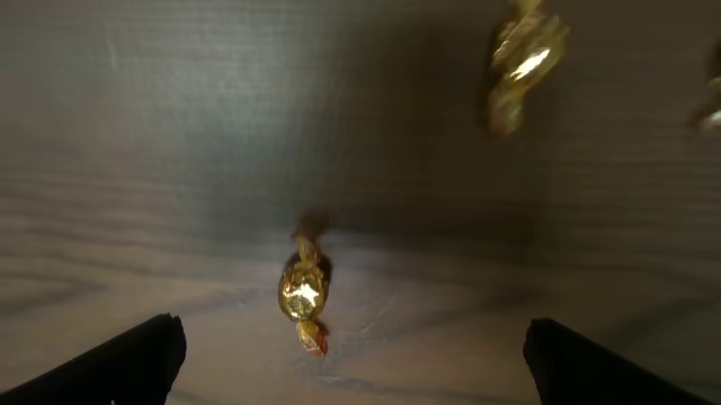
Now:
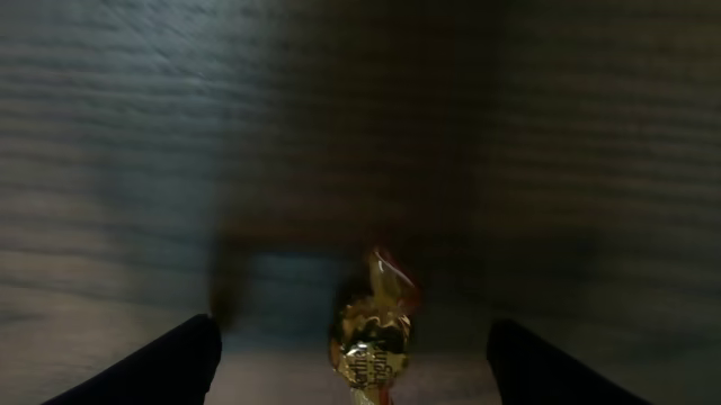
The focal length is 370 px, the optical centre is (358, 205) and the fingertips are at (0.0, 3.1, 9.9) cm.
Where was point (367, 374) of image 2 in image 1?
[299, 309]
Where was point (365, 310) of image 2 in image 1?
[296, 270]
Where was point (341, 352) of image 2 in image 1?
[284, 295]
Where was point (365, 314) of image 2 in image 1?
[296, 272]
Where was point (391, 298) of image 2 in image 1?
[309, 260]
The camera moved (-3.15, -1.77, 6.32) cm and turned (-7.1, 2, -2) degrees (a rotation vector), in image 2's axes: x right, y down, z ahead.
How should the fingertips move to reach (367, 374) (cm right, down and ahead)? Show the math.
Same point in image 1: (299, 309)
Lens distortion: small
With the camera's turn undone = (299, 309) rotated by (7.1, -2, 2) degrees = (285, 259)
Disparity in y = 259 - 374 = -115 px
Pixels from centre = 259 - 205 = 54 px
Depth = (focal length * move down - pixels from centre * move ahead) / disparity = (370 * (-1.77) - 54 * 6.32) / (-115) = (-654.9 - 341.28) / (-115) = -996.18 / (-115) = 8.7 cm
Right of the camera = (x - centre x) * depth / focal length = (367 - 358) * 8.7 / 370 = 0.2 cm
Down from the camera = (y - centre y) * depth / focal length = (374 - 205) * 8.7 / 370 = 4.0 cm
Offset = (right, down, depth) - fingertips = (0.2, 4.0, 8.7) - (0.0, 3.1, 9.9) = (0.2, 0.9, -1.2) cm
Between the fingers? yes
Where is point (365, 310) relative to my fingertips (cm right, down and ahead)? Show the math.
Same point in image 1: (296, 270)
Lens distortion: small
With the camera's turn undone = (296, 270) rotated by (7.1, -2, 2) degrees = (282, 221)
Disparity in y = 221 - 310 = -89 px
Pixels from centre = 221 - 205 = 16 px
Depth = (focal length * move down - pixels from centre * move ahead) / disparity = (370 * (-1.77) - 16 * 6.32) / (-89) = (-654.9 - 101.12) / (-89) = -756.02 / (-89) = 8.5 cm
Right of the camera = (x - centre x) * depth / focal length = (365 - 358) * 8.5 / 370 = 0.2 cm
Down from the camera = (y - centre y) * depth / focal length = (310 - 205) * 8.5 / 370 = 2.4 cm
Offset = (right, down, depth) - fingertips = (0.2, 2.4, 8.5) - (0.0, 3.1, 9.9) = (0.2, -0.7, -1.4) cm
Between the fingers? maybe
